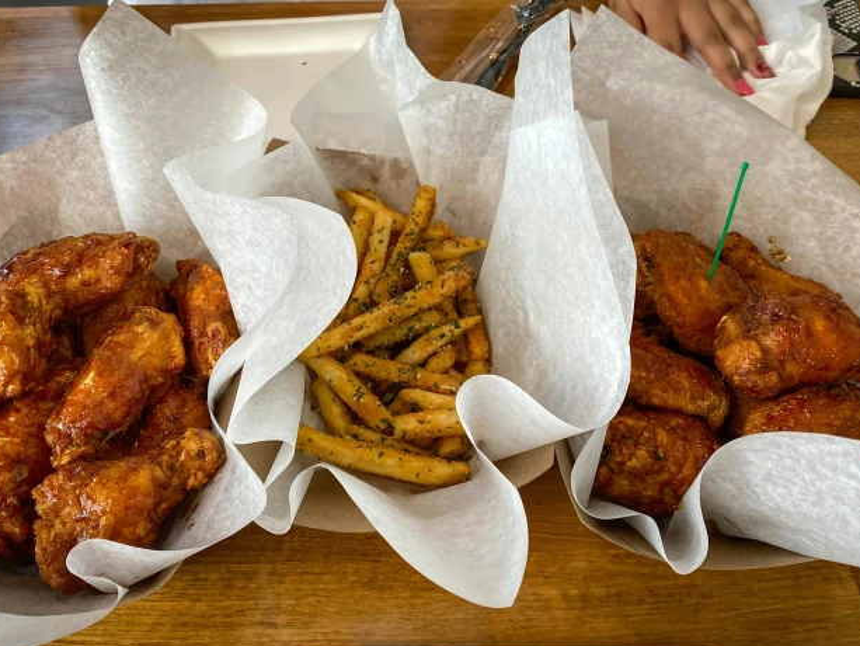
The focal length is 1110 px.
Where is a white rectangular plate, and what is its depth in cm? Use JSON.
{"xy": [277, 55], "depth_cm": 78.0}
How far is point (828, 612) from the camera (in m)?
0.51
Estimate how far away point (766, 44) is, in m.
0.74
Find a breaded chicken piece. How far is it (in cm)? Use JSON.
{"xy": [808, 347], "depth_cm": 52.4}
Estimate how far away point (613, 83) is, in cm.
60.7
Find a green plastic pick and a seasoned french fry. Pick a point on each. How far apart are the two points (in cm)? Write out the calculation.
Green plastic pick: pixel (727, 222), depth ~ 55.4 cm
Seasoned french fry: pixel (380, 459), depth ~ 51.5 cm
Offset in the image plane ~ 20.6 cm
Depth offset = 55.4 - 51.5 = 3.9 cm
Distance = sqrt(offset in the image plane**2 + depth offset**2) = sqrt(20.6**2 + 3.9**2) = 21.0 cm
